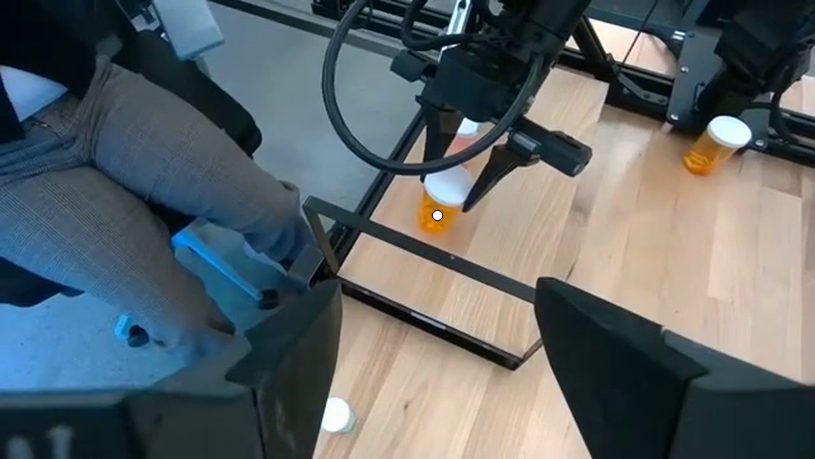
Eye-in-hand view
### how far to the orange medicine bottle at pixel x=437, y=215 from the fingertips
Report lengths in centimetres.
29.8

